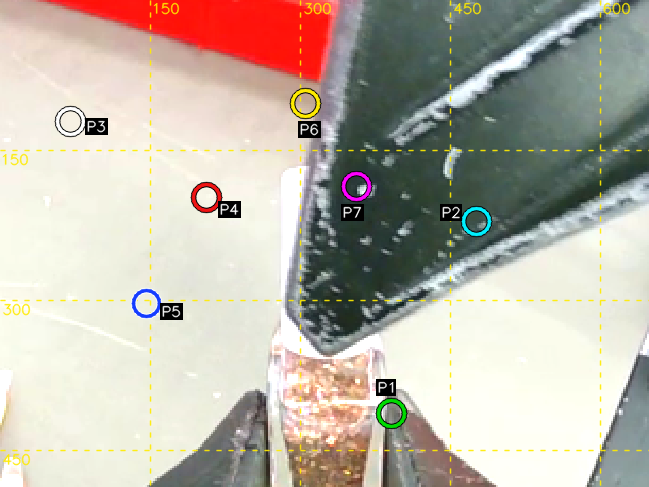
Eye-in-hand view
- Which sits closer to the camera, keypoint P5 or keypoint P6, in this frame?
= keypoint P5
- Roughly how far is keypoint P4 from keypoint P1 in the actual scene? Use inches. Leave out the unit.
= 14.2
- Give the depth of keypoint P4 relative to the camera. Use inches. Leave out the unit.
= 18.6
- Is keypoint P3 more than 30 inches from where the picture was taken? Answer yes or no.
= No.
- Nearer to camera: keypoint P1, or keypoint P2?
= keypoint P2
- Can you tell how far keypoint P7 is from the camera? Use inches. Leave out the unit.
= 3.9
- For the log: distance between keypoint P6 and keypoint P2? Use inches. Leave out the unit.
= 17.6
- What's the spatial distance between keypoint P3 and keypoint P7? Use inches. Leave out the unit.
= 17.0
